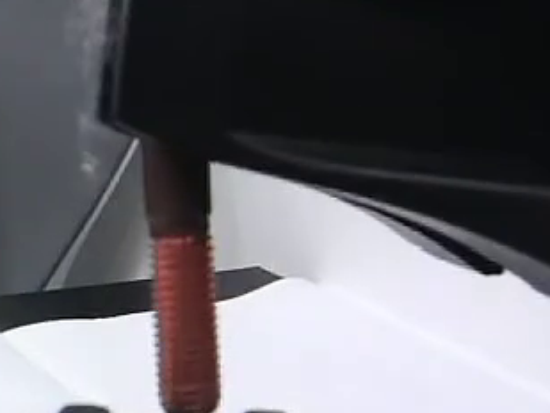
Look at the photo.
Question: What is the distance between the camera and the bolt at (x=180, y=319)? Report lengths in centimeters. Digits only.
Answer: 12.1

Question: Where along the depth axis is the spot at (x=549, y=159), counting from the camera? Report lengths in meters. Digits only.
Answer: 0.120

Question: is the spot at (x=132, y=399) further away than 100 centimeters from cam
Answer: nope

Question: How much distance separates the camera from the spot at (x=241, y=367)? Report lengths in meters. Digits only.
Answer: 0.675

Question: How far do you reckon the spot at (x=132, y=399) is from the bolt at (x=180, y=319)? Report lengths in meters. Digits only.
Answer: 0.477

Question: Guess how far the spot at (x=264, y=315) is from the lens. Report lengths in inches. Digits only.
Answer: 31.4

